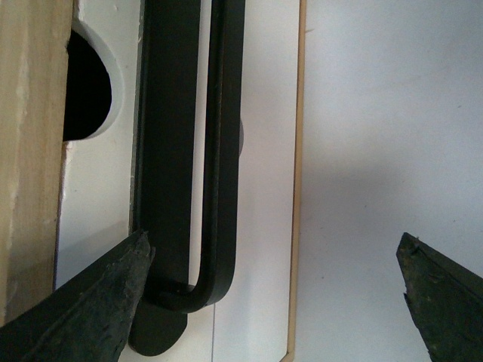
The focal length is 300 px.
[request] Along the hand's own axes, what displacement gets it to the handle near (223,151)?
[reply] left 15 millimeters, up 29 millimeters, forward 15 millimeters
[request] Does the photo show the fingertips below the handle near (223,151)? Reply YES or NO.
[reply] YES
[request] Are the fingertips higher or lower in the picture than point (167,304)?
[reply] higher
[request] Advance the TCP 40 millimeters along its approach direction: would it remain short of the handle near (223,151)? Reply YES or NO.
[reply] NO
